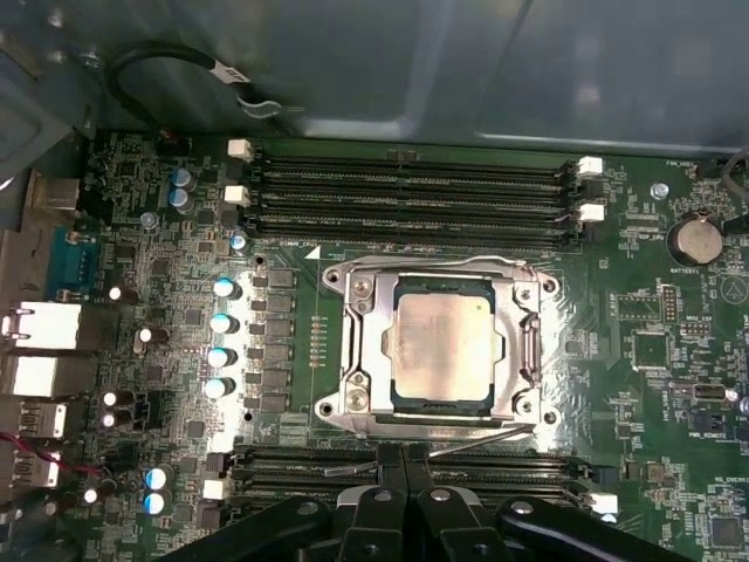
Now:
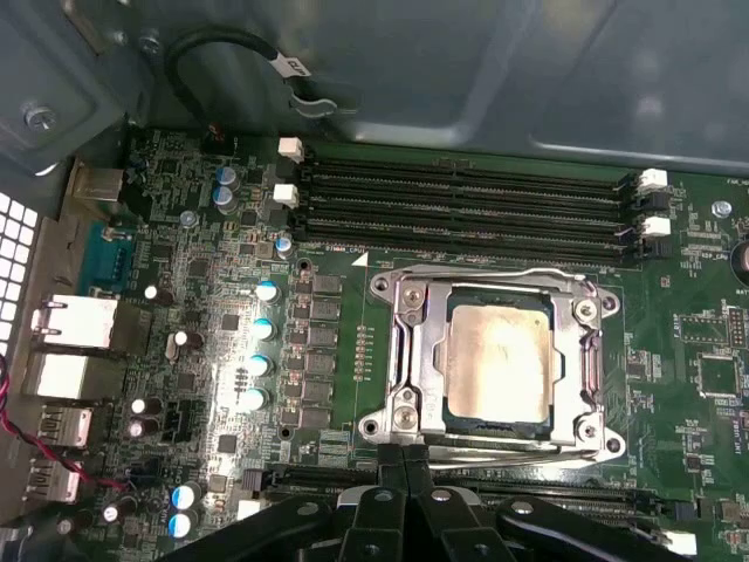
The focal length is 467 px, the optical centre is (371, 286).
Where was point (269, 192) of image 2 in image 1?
[223, 192]
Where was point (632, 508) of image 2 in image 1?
[566, 474]
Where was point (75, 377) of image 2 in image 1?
[47, 377]
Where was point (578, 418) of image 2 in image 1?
[517, 395]
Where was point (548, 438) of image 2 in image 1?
[489, 414]
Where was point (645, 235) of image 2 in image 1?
[582, 221]
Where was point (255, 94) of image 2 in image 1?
[202, 98]
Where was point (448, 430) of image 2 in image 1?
[396, 409]
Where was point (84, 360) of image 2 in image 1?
[54, 361]
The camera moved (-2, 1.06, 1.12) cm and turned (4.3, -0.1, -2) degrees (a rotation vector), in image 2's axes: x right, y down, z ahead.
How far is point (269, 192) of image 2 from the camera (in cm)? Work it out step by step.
Match in image 1: (223, 192)
Lens distortion: small
Without the rotation = (223, 192) rotated by (-4.3, 0.1, 2) degrees = (228, 223)
Shift in x = 228 - 269 = -41 px
Pixels from centre = 228 - 371 = -143 px
Depth = (focal length · move right - pixels from centre · move ahead) / shift = (467 · (-2) - (-143) · 1.12) / (-41) = (-934 - (-160.16)) / (-41) = -773.84 / (-41) = 18.9 cm
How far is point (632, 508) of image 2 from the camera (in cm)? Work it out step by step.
Match in image 1: (566, 474)
Lens distortion: small
Without the rotation = (566, 474) rotated by (-4.3, 0.1, 2) degrees = (566, 523)
Shift in x = 566 - 632 = -66 px
Pixels from centre = 566 - 371 = 195 px
Depth = (focal length · move right - pixels from centre · move ahead) / shift = (467 · (-2) - 195 · 1.12) / (-66) = (-934 - 218.4) / (-66) = -1152.4 / (-66) = 17.5 cm
